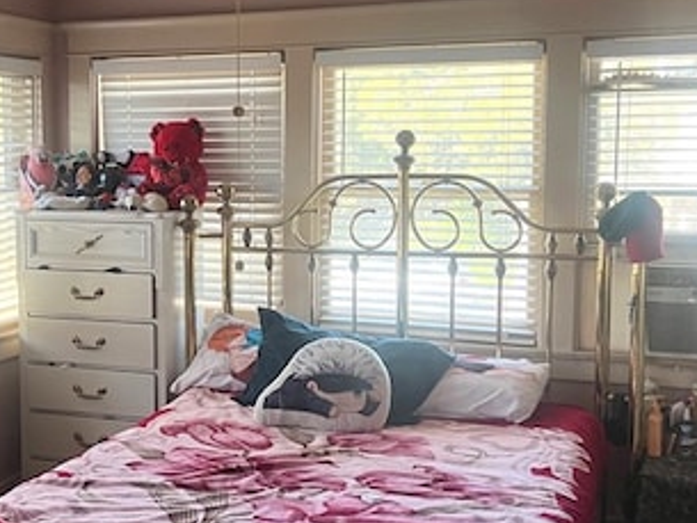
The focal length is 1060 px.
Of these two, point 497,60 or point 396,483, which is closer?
point 396,483

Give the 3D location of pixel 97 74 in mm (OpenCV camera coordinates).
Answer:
(-1106, -827, 4585)

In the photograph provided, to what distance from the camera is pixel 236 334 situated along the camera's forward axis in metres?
4.04

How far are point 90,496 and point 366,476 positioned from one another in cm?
77

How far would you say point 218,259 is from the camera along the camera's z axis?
455cm

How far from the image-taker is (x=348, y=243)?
4.30 m

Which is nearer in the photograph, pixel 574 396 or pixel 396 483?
pixel 396 483

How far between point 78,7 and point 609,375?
269 centimetres

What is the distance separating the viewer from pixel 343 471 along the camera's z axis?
120 inches

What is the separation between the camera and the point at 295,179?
437cm

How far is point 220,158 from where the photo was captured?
4520mm

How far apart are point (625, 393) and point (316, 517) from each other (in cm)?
167

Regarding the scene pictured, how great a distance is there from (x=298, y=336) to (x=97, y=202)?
3.54ft

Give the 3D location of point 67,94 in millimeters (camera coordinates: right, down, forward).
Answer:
(-1252, -745, 4625)

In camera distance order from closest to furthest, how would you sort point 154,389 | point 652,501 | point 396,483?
1. point 396,483
2. point 652,501
3. point 154,389

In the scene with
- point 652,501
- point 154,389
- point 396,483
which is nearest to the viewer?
point 396,483

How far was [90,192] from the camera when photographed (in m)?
4.24

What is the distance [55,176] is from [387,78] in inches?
55.0

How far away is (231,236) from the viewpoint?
4275 mm

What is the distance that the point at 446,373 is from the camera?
373cm

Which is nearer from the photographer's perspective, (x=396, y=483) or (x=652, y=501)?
(x=396, y=483)

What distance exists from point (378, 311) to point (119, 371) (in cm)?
106

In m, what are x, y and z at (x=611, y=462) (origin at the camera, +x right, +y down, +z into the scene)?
(0.94, 0.73, 4.03)
